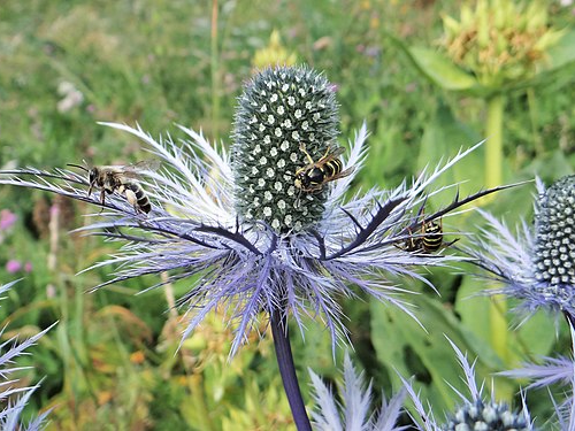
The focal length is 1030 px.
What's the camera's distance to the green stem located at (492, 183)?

The green stem located at (492, 183) lies at roughly 50.7 cm from the camera.

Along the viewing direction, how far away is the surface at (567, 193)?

Relative to the camera, the surface at (567, 193) sits at a depth of 38.0 cm.

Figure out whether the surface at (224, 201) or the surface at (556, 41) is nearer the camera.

Of the two, the surface at (556, 41) and the surface at (224, 201), the one nearest the camera is the surface at (224, 201).

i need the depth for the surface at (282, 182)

The surface at (282, 182) has a depth from the camera of 36.5 cm.

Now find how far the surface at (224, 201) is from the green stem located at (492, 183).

The green stem located at (492, 183) and the surface at (224, 201) sit about 16.2 cm from each other.

